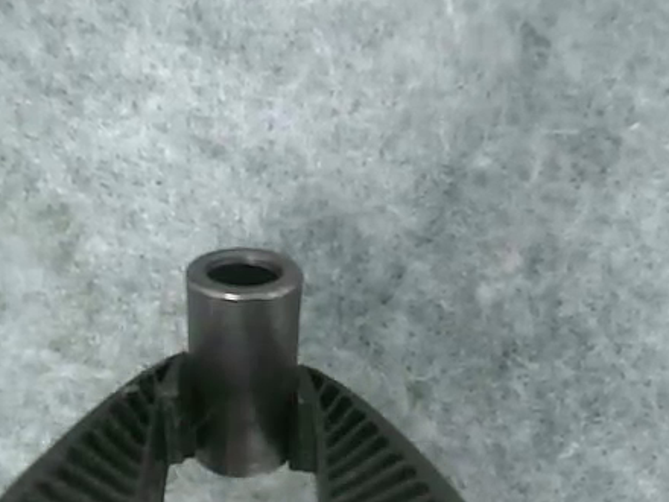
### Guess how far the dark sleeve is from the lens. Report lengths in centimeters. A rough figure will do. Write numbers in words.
Eleven centimetres

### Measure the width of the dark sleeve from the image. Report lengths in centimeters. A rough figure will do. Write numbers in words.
Two centimetres

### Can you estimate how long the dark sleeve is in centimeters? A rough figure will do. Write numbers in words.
Four centimetres

